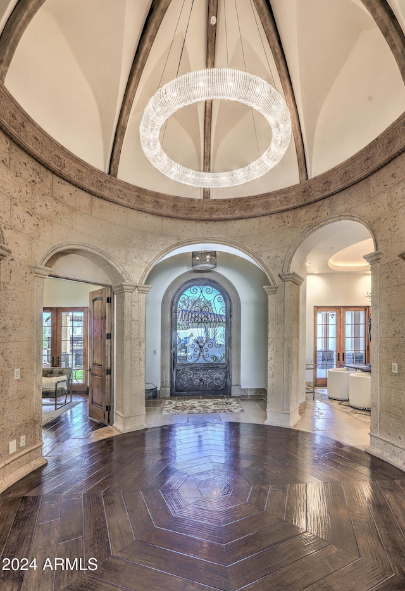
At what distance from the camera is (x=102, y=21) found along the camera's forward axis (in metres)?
4.02

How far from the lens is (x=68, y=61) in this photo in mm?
4344

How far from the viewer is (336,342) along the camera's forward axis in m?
9.72

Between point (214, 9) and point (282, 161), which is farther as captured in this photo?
point (282, 161)

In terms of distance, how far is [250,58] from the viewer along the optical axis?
186 inches

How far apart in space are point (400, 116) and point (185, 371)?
21.8 feet

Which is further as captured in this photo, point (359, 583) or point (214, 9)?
point (214, 9)

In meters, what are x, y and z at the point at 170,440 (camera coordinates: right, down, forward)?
(-0.52, 2.34, 4.85)

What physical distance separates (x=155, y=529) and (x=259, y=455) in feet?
6.56

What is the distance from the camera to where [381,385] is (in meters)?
4.25

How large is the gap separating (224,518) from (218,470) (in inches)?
37.3

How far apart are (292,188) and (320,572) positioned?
17.2 feet

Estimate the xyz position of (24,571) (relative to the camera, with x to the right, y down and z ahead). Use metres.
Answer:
(-1.34, 2.08, 2.26)

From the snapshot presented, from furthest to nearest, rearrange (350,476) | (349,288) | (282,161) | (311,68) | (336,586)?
(349,288), (282,161), (311,68), (350,476), (336,586)

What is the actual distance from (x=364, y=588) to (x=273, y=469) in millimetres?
1784

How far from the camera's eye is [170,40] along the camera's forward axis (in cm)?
449

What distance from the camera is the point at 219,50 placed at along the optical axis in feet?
15.3

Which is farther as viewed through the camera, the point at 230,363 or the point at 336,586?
the point at 230,363

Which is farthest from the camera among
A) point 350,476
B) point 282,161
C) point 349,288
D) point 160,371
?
point 349,288

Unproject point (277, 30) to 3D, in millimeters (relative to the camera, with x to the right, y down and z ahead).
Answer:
(1092, -3857, 4371)

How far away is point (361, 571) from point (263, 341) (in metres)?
5.82

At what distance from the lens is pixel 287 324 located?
5.61 m

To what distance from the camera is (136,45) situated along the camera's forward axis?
175 inches
